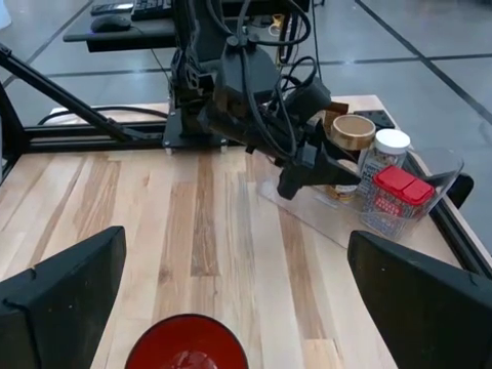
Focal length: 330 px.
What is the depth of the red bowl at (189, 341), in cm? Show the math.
Physical size ≈ 9.5 cm
Edges: (138, 341), (237, 341)
Apparent size = 237 - 138 = 99 px
Distance from the camera = focal length * physical size / apparent size = 330 * 9.5 / 99 = 31.7 cm
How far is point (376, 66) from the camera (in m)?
2.91
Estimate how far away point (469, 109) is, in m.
2.33
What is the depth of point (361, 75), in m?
2.80
